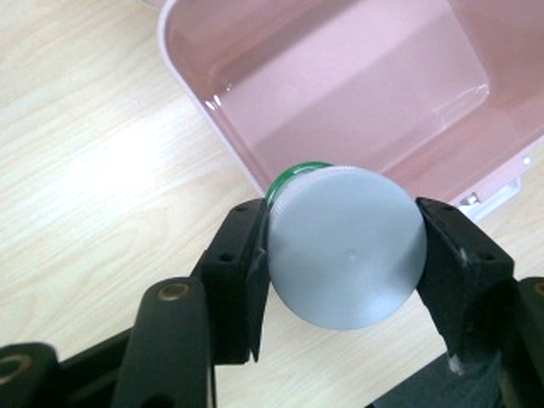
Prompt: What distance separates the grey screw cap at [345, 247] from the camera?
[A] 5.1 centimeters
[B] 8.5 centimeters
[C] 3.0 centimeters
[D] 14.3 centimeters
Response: B

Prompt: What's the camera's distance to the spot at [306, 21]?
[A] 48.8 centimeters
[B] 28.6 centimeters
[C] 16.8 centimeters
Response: B

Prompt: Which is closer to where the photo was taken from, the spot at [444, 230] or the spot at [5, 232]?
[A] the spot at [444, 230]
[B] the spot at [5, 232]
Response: A

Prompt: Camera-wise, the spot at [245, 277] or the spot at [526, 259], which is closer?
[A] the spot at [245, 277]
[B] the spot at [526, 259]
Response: A

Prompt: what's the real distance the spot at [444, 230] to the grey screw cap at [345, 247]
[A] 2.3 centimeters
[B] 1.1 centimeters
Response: A

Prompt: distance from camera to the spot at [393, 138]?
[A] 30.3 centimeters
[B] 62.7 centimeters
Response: A

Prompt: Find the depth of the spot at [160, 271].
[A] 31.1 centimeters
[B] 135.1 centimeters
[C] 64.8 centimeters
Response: A

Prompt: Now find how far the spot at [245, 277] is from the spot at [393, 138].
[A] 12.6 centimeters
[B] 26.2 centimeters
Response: B

